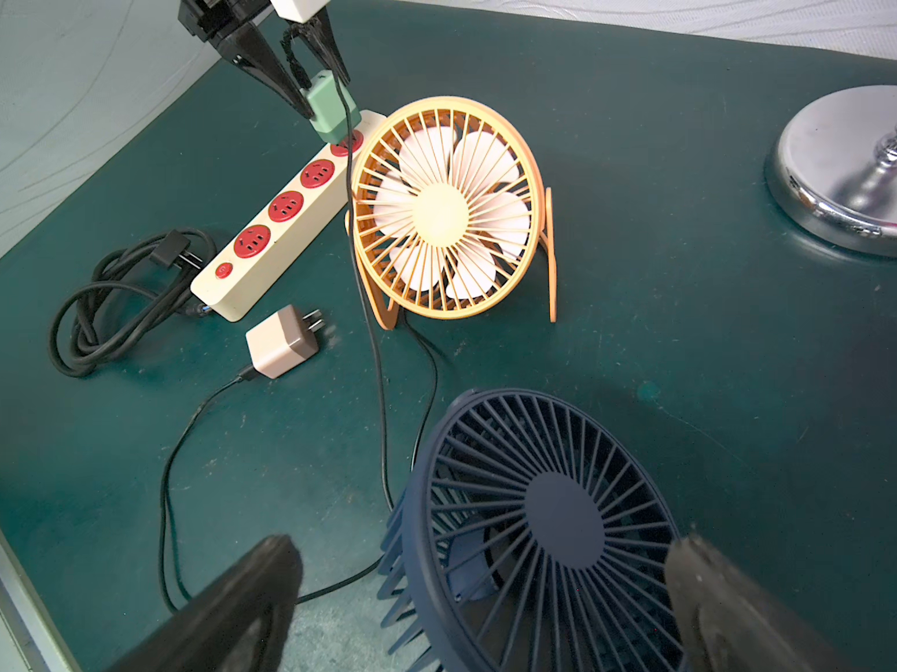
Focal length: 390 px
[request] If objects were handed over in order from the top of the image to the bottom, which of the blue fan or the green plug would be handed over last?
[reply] The blue fan
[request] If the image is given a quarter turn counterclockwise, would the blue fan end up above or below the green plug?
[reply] Above
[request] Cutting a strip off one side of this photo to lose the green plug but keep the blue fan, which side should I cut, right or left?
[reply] Left
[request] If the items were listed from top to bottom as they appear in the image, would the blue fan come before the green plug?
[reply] No
